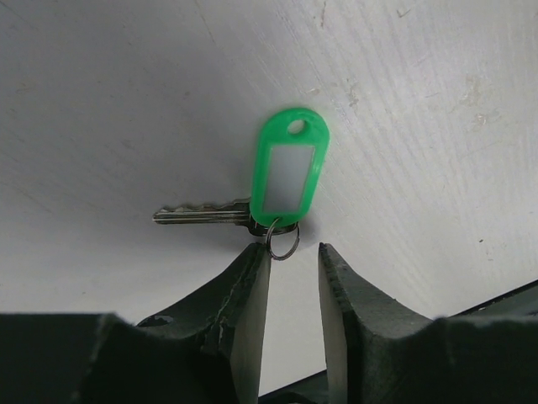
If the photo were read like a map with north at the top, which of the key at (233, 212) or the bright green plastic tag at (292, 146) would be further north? the bright green plastic tag
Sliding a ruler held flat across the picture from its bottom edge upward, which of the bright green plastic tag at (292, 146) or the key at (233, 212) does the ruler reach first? the key
